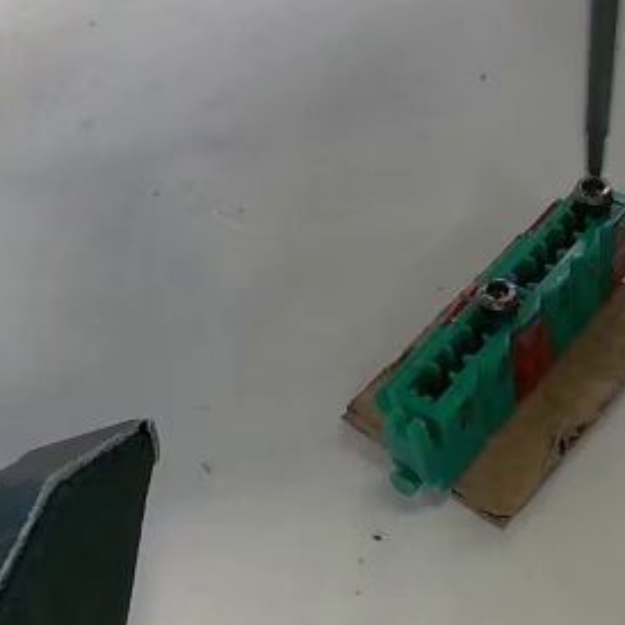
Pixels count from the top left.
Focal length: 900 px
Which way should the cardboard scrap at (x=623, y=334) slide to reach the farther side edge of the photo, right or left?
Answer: left
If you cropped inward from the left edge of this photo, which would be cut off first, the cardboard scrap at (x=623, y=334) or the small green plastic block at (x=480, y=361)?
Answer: the small green plastic block
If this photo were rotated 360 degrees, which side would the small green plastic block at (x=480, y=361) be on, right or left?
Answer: right
